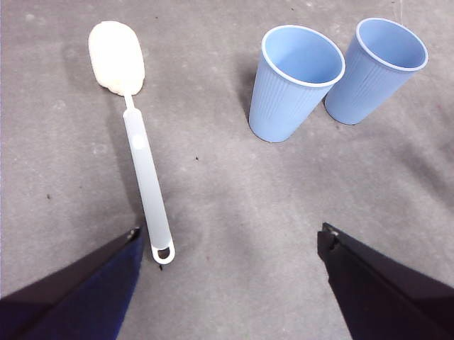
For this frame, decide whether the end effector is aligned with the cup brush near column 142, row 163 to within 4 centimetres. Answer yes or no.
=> no
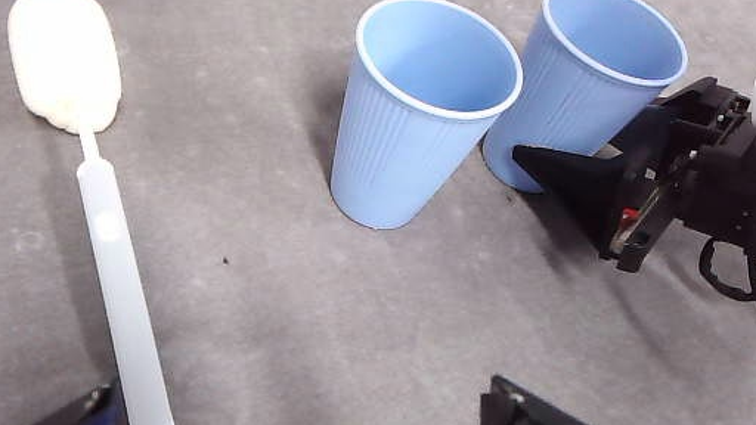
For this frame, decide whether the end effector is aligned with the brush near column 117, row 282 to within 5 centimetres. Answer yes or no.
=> no
